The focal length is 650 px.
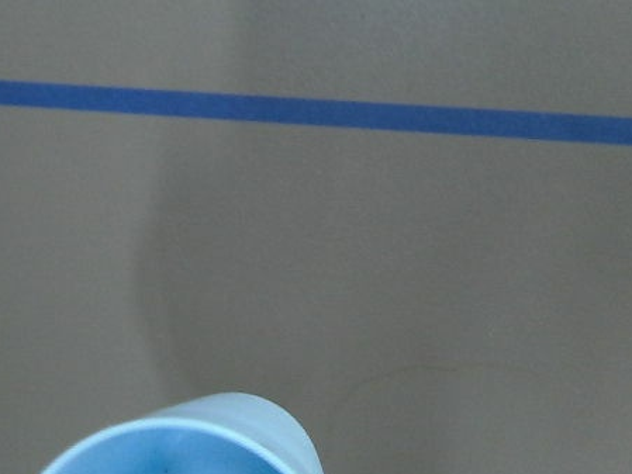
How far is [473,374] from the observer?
0.251 meters

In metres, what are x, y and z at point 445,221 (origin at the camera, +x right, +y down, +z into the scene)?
(0.049, -0.006, 0.249)

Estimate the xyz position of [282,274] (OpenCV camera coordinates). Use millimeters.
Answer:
(-13, 15, 254)

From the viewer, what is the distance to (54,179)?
0.257 meters

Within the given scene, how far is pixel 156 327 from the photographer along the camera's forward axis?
10.15 inches

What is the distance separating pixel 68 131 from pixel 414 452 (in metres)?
0.186

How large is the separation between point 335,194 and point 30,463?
166 millimetres

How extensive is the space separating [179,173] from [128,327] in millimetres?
65

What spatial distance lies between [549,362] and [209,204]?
0.142 m

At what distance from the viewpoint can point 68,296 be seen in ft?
0.851

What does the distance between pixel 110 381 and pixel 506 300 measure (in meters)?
0.158

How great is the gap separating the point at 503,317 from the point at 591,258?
3.9 centimetres

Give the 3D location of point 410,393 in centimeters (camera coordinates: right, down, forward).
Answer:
(3.6, 6.0, 25.3)

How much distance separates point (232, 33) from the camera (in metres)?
0.251

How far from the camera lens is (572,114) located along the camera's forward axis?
0.802ft

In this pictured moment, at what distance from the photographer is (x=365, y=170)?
250 mm

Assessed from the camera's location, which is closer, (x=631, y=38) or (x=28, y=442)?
(x=631, y=38)

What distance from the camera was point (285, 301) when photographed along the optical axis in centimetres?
25.4

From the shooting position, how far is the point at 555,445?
251 millimetres
